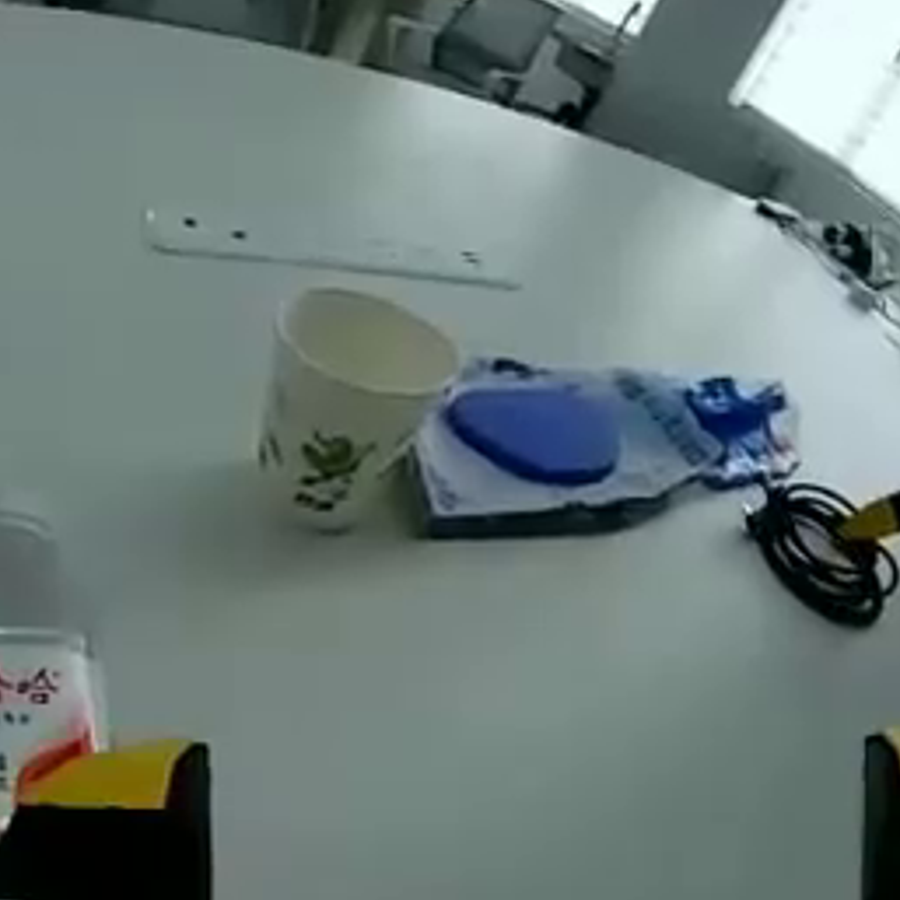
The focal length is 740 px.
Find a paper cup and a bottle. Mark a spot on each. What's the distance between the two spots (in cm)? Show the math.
Paper cup: at (323, 432), depth: about 25.9 cm
Bottle: at (12, 712), depth: about 12.8 cm
Offset in the image plane: about 7.6 cm
Depth offset = 25.9 - 12.8 = 13.1 cm
Straight-line distance = sqrt(offset in the image plane^2 + depth offset^2) = sqrt(7.6^2 + 13.1^2) = 15.1 cm
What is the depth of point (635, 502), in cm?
40.0
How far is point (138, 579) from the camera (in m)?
0.233
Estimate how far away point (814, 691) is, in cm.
35.8
